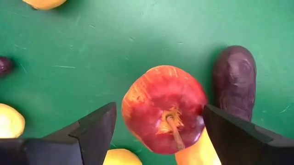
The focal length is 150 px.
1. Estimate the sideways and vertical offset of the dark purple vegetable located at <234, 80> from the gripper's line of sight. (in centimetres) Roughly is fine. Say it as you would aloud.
right eight centimetres, then up one centimetre
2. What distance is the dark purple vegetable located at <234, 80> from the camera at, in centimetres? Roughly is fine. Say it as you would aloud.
fourteen centimetres
